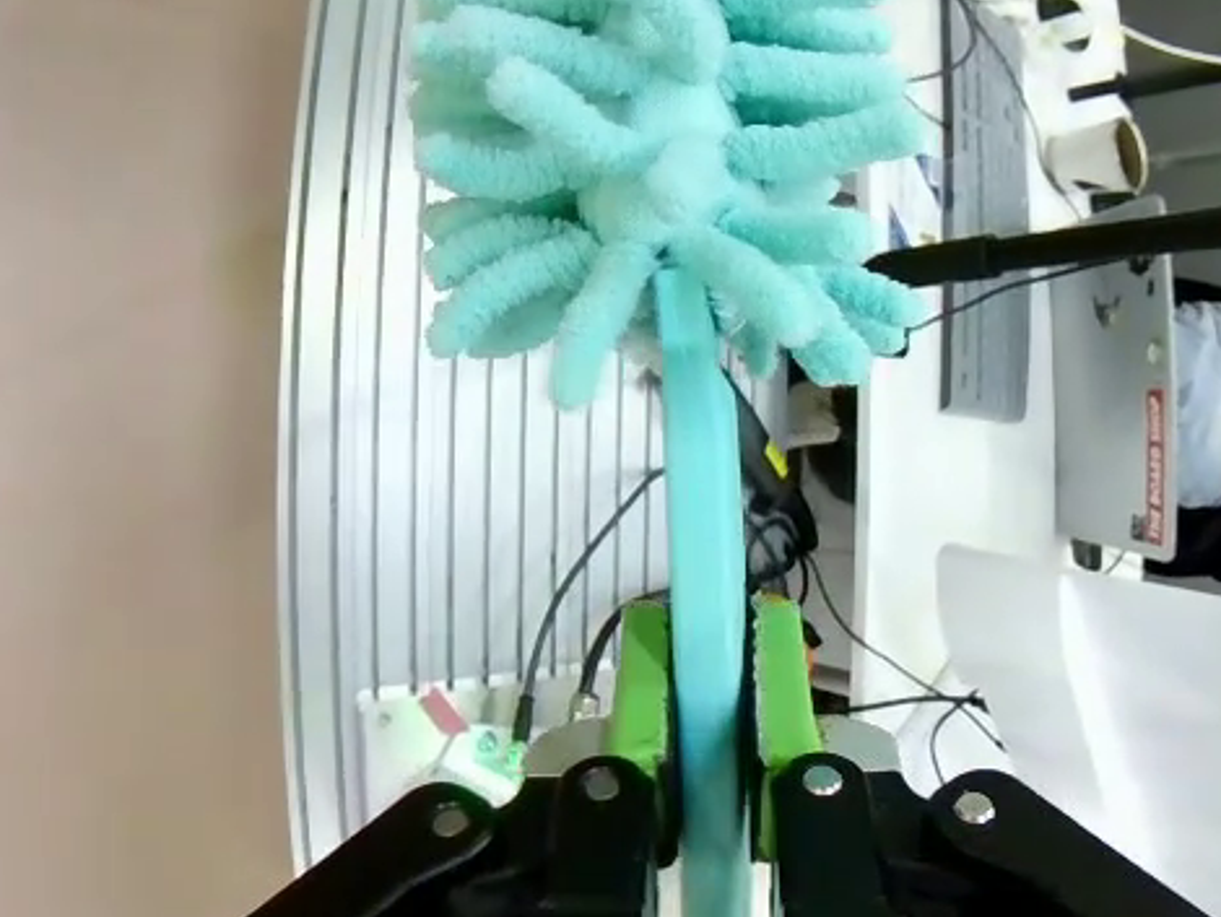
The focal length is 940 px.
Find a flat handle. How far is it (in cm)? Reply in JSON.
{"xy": [707, 557], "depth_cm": 13.7}
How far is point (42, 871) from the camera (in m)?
0.395
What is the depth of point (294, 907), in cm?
9.0
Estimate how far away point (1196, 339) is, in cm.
126.1
